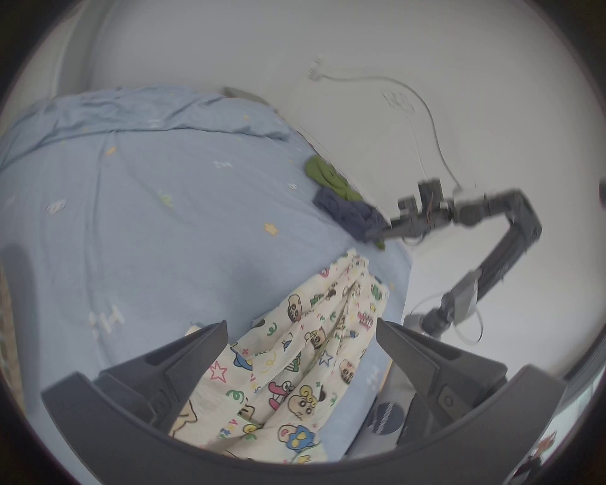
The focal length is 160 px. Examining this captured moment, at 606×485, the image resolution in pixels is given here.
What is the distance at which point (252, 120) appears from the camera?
0.59 metres

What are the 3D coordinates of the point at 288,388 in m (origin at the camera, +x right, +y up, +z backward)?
(-0.020, -0.198, -0.177)

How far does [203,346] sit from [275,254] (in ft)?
0.89

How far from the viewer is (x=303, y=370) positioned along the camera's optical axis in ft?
0.68

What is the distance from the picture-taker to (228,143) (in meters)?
0.48

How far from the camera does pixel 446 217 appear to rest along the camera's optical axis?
0.27m

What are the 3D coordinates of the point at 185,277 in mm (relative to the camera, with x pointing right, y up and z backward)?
(-174, -51, -208)

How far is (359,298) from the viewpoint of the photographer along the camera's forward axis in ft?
1.18

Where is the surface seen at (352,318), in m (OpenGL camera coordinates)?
(0.105, -0.160, -0.318)

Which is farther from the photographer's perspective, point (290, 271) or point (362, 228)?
point (362, 228)

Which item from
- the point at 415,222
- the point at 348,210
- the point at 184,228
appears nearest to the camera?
the point at 184,228

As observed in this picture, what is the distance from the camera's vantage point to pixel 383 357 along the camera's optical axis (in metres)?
0.31

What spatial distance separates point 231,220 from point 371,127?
3.047 ft

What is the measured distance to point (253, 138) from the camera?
0.62 m

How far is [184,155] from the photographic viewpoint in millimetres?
339

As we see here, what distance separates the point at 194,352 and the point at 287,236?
335mm

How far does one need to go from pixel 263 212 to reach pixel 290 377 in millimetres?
335

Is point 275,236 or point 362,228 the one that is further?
point 362,228

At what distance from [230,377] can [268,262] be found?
203mm

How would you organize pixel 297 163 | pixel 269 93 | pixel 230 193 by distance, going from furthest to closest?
pixel 269 93
pixel 297 163
pixel 230 193

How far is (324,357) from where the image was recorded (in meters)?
0.22

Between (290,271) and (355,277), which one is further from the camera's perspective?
(355,277)

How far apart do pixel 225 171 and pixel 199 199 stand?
0.14 metres
